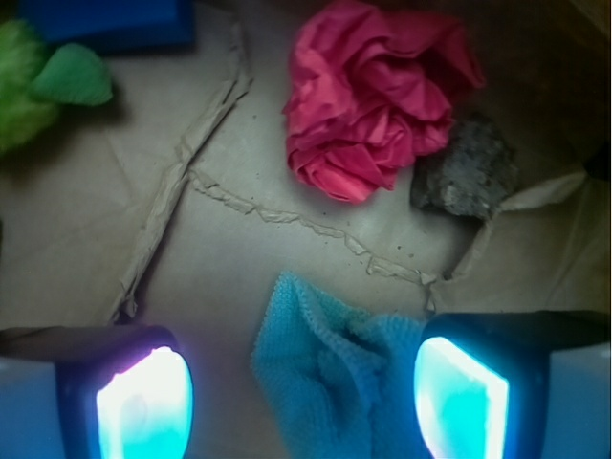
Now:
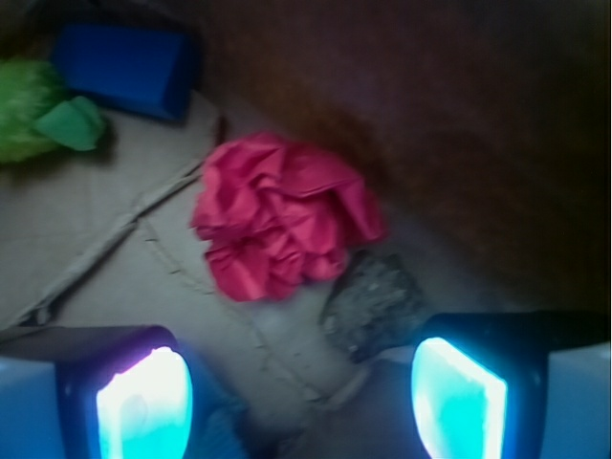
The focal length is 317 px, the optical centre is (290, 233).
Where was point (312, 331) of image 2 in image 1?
[406, 220]
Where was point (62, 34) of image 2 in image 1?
out of view
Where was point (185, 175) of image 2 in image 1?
[222, 102]
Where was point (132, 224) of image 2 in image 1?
[185, 175]
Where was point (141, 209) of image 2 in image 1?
[189, 155]
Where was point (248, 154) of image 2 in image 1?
[338, 28]
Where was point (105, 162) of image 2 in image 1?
[120, 119]
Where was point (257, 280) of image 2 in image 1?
[359, 179]
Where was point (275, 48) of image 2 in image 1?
out of view
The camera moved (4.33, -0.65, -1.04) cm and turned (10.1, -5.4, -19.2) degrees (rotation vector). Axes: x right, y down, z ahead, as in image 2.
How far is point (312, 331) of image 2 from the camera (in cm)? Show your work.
Same point in image 1: (406, 220)
Lens distortion: small
With the camera's turn undone = (406, 220) rotated by (-10.1, 5.4, 19.2) degrees = (431, 322)
Parallax in x = 431 - 312 = 119 px
Pixels from centre = 431 - 290 = 141 px
Depth = (focal length * move right - pixels from centre * move ahead) / parallax = (317 * 4.33 - 141 * (-1.04)) / 119 = (1372.61 - (-146.64)) / 119 = 1519.25 / 119 = 12.8 cm
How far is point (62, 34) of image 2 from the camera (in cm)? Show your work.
Same point in image 1: out of view, so can't triangulate
Depth: about 12.5 cm
